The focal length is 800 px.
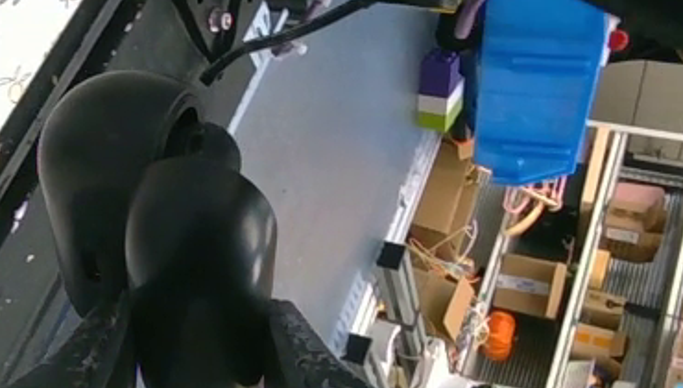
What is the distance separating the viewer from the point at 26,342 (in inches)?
13.63

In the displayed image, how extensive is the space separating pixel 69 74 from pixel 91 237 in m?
0.238

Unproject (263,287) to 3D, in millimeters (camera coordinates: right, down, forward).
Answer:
(-13, 15, 125)

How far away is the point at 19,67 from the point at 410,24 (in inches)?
21.22

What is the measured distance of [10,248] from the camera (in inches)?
12.85

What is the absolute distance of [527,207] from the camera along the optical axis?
4255 millimetres

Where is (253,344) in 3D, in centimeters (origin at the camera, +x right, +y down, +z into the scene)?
(-1.4, 2.4, 12.7)

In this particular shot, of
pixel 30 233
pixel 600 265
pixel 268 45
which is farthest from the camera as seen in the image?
pixel 600 265

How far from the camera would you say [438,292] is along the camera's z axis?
3.602 meters

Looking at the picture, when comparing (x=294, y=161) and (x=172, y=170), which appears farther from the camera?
(x=294, y=161)

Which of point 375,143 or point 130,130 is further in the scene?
point 375,143

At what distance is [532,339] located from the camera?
159.25 inches

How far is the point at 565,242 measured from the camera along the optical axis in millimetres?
4250

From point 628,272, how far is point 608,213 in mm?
322

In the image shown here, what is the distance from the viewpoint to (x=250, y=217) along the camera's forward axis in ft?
0.385

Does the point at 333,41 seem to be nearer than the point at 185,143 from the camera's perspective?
No

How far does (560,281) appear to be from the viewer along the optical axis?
4.117m

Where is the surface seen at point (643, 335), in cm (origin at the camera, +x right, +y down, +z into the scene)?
(139.7, 67.1, 400.7)

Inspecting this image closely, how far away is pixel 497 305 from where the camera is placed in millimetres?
4145

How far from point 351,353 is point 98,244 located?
0.718m

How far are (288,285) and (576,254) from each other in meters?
3.756

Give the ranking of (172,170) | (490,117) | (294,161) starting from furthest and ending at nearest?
(490,117)
(294,161)
(172,170)

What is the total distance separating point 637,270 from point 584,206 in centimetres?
40.4
